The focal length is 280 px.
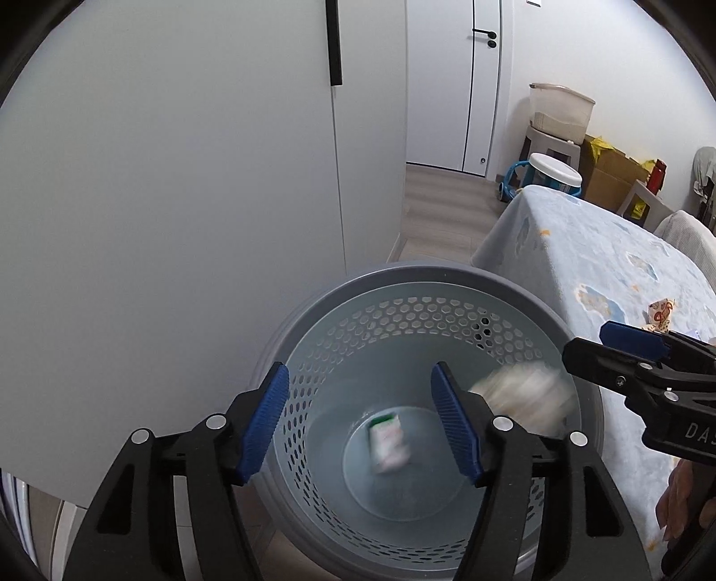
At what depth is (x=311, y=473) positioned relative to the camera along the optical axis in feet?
0.684

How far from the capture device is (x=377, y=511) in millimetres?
302

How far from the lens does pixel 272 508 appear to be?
0.409 feet

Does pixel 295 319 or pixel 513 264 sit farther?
pixel 513 264

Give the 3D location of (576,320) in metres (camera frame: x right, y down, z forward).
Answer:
(0.222, 0.015, 0.218)

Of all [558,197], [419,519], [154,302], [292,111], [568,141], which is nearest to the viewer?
[154,302]

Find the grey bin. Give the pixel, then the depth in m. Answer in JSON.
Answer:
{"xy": [420, 286], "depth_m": 0.260}

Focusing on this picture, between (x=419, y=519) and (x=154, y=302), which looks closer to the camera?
(x=154, y=302)

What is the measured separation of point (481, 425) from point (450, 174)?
1838 millimetres

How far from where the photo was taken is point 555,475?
0.054m

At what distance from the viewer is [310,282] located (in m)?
0.406

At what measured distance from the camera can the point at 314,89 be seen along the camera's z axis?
0.259 m

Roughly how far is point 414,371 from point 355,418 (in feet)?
0.366

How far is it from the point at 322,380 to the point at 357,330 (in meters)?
0.061

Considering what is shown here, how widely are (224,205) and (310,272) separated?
201 mm

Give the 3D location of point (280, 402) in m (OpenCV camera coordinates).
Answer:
(-0.032, 0.039, 0.102)

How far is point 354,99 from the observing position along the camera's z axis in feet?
1.184

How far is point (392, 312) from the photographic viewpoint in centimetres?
27.8

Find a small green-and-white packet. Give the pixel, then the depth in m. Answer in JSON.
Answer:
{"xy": [388, 442], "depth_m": 0.359}
